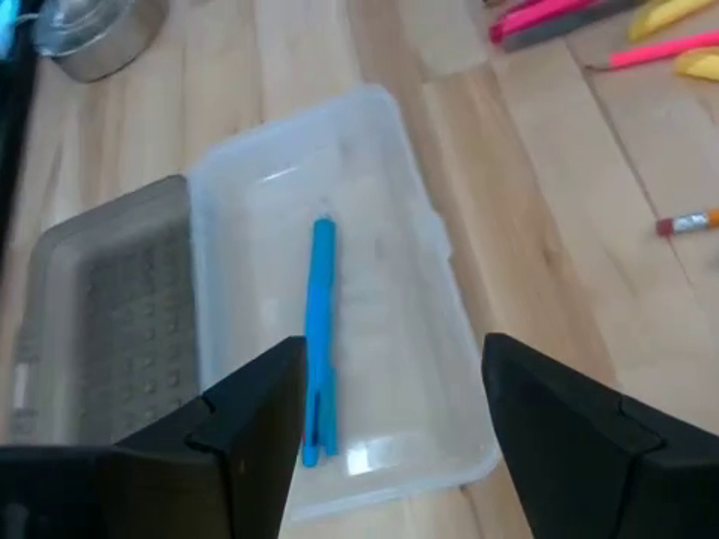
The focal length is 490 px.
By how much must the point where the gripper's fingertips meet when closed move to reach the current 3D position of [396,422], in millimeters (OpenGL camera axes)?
(9, -56, -129)

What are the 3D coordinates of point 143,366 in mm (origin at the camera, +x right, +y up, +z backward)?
(-135, -60, -299)

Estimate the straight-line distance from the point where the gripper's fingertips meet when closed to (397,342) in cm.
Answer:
14.7

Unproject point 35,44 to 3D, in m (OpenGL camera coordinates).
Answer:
(-0.305, 0.212, -0.450)

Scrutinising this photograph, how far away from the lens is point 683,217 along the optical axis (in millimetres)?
229

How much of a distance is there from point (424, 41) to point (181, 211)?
0.667ft

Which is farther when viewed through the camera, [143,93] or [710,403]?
[143,93]

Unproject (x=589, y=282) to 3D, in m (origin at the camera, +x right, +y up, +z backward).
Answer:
(0.112, -0.006, -0.236)

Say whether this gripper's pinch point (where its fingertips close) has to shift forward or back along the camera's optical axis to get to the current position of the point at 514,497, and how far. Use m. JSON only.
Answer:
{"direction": "forward", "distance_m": 0.102}

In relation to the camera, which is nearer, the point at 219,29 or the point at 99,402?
the point at 99,402

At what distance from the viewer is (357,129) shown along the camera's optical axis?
313 mm

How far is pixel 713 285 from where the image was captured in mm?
219

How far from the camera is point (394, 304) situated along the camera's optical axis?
0.263 meters

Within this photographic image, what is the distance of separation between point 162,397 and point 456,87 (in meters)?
0.262

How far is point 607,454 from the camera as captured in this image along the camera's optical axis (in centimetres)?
6.3

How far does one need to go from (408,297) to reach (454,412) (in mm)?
65

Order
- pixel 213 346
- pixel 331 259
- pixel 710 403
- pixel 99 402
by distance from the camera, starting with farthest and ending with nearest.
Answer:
pixel 99 402, pixel 331 259, pixel 213 346, pixel 710 403

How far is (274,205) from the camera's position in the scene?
314 millimetres

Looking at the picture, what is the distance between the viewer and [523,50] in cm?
30.1

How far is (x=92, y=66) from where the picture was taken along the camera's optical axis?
1.422ft

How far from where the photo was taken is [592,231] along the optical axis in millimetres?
245

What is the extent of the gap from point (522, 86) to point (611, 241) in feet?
0.369

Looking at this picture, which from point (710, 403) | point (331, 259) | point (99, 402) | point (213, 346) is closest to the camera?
point (710, 403)

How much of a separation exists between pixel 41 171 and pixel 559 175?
41.8cm

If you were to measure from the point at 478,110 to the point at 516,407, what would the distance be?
0.802 ft

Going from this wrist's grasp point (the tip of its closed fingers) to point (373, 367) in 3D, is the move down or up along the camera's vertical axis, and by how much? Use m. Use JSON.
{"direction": "down", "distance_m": 0.031}

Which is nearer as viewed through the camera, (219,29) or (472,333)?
(472,333)
